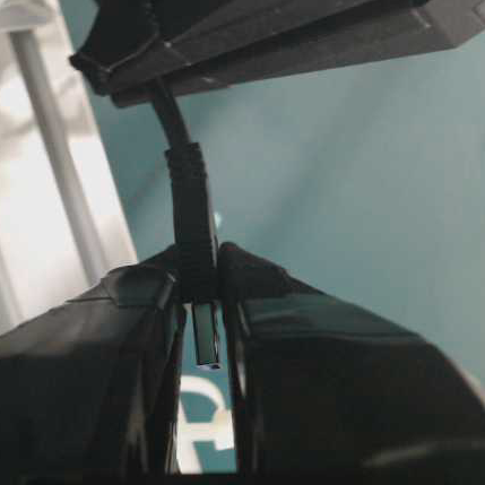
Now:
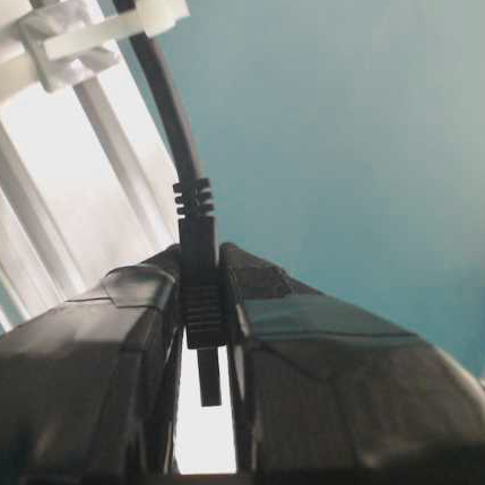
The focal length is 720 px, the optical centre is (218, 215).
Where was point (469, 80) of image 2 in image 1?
[476, 368]
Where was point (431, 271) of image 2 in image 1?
out of view
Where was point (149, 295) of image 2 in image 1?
on the gripper
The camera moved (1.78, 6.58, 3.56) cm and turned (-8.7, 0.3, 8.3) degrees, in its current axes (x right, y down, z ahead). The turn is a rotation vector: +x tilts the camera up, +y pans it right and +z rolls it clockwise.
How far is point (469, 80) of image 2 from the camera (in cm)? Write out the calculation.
Match in image 1: (476, 368)
Lens distortion: small
Corrected for the turn = (476, 368) rotated by (8.7, -0.3, -8.3) degrees = (479, 219)
Disparity in y = 219 - 80 = 139 px
Pixels from centre = 219 - 215 = 4 px
Depth = (focal length * move down - pixels from centre * move ahead) / disparity = (720 * 6.58 - 4 * 3.56) / 139 = (4737.6 - 14.24) / 139 = 4723.36 / 139 = 34.0 cm
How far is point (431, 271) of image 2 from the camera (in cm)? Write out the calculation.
Match in image 1: out of view, so can't triangulate
Depth by eye ≈ 31.6 cm
